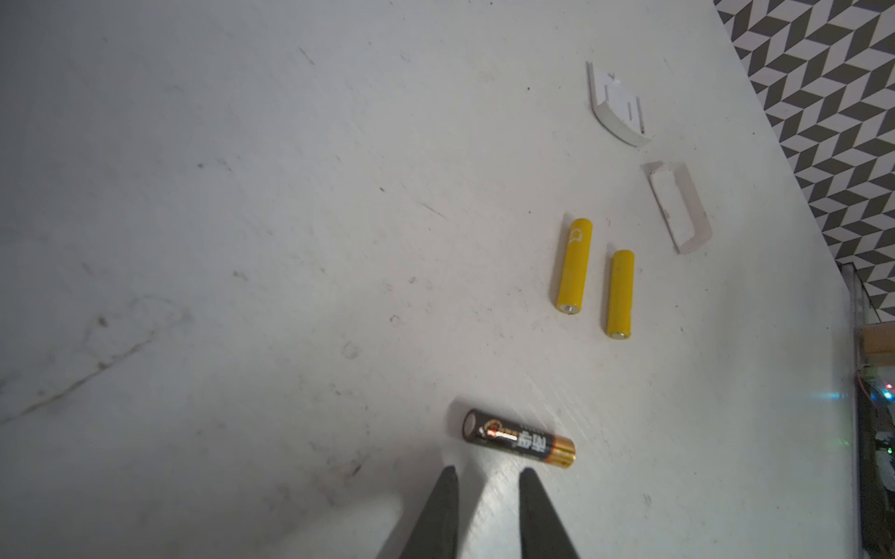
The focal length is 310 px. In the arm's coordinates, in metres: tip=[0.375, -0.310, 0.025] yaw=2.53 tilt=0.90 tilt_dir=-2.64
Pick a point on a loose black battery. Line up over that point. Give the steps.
Loose black battery: pixel (519, 439)
Spot straight below the gripper: (468, 483)
Error right in the picture ≈ 0.013 m
Error up in the picture ≈ 0.013 m
Picture right, in the arm's axes = (cos(yaw), sin(yaw)) = (cos(2.53), sin(2.53)) = (-0.819, 0.574)
Picture up, in the arm's axes = (-sin(yaw), cos(yaw)) = (-0.574, -0.819)
Move = error right × picture right + error up × picture up = 0.013 × (-0.819, 0.574) + 0.013 × (-0.574, -0.819) = (-0.018, -0.003) m
Goal = tip + move = (0.375, -0.310) + (-0.018, -0.003) = (0.357, -0.313) m
Length of the move = √((-0.018)² + (-0.003)²) = 0.018 m
Already lined up (within 0.02 m)? 0.018 < 0.02, so yes
